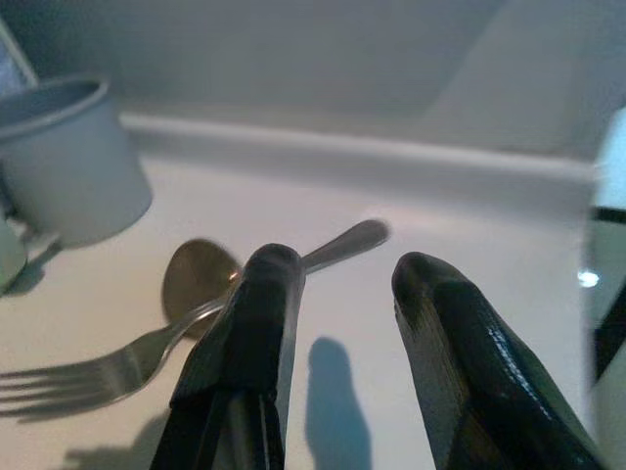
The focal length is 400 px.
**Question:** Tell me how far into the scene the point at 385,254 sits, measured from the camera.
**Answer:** 21.0 cm

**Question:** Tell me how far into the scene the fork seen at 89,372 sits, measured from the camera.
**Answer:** 17.4 cm

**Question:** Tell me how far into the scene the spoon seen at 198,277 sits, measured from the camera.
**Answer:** 20.4 cm

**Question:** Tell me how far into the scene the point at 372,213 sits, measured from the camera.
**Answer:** 23.4 cm

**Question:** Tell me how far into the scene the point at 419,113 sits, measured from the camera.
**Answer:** 21.3 cm

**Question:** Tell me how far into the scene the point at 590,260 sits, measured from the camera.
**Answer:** 19.5 cm

